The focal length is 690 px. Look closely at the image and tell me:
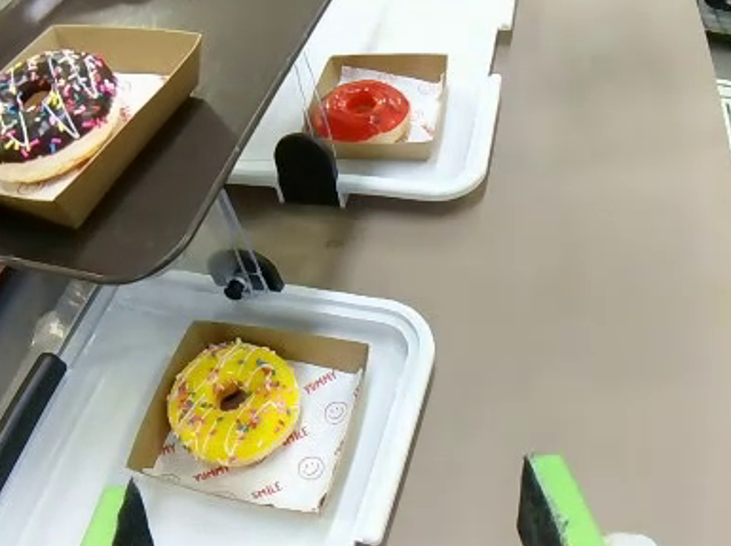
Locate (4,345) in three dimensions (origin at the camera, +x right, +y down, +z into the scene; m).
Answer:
(-0.308, 0.063, 0.531)

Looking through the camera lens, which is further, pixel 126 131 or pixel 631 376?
pixel 631 376

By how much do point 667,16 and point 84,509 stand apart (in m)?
0.831

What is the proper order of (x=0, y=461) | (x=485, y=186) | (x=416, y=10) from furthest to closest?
(x=416, y=10) > (x=485, y=186) > (x=0, y=461)

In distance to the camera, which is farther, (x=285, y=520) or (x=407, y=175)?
(x=407, y=175)

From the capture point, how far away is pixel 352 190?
59.8 centimetres

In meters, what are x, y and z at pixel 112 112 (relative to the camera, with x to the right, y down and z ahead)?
(-0.136, -0.088, 0.349)

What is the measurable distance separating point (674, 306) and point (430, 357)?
0.674 ft

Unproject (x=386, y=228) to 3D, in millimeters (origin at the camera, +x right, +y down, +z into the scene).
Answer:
(18, -39, 594)

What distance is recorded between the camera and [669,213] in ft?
1.865

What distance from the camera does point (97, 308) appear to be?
55.3cm

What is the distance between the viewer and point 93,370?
525 mm

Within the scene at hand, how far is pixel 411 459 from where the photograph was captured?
458mm

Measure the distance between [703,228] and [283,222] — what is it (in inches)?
14.75

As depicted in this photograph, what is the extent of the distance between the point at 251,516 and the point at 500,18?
60.1 centimetres

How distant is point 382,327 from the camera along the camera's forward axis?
1.642ft

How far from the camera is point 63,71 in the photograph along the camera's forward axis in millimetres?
352

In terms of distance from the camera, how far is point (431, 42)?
75.5cm

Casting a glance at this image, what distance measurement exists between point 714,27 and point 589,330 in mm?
2271

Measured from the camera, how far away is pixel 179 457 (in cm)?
45.5

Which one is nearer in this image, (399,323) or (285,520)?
(285,520)

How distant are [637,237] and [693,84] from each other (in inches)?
9.90

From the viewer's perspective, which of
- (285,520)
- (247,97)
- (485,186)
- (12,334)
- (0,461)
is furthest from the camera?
(485,186)
